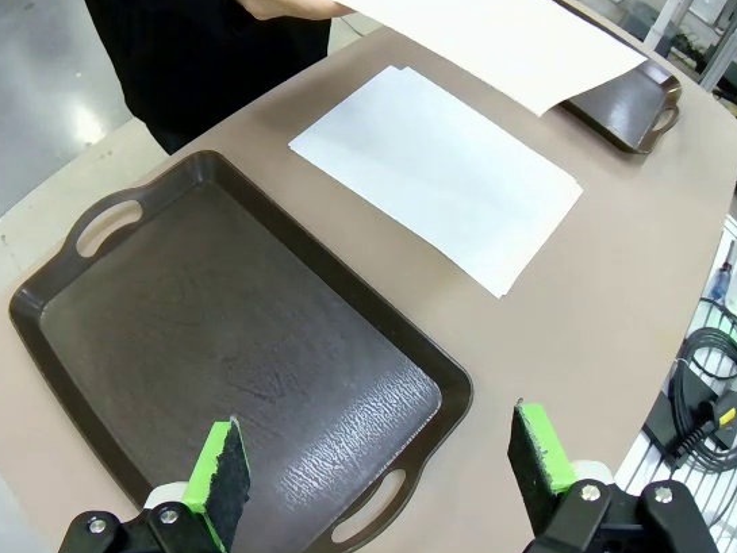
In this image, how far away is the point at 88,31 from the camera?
1.95m

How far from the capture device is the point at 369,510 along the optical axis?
382mm

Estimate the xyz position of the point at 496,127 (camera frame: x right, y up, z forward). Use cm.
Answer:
(17.1, 19.6, 61.2)

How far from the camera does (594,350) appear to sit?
0.48m

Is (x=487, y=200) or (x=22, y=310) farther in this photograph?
(x=487, y=200)

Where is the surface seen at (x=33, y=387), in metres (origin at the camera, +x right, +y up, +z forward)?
(-0.332, -0.112, 0.397)

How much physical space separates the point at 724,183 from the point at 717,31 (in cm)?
322.1

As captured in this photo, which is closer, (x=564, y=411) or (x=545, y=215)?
(x=564, y=411)

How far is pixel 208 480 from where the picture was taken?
0.10m

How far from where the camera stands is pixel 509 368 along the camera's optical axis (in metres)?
0.47

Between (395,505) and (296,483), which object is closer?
(395,505)

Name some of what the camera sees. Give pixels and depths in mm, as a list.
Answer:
- dark tray (231, 334): 445 mm
- worktop (595, 334): 491 mm

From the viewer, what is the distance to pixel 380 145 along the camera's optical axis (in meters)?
0.57

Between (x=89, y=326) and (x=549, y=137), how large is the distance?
1.987 ft

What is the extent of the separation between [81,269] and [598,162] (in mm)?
654

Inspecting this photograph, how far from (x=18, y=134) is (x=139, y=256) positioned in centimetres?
179.3

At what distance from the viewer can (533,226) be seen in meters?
0.55

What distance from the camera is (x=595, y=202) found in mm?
575
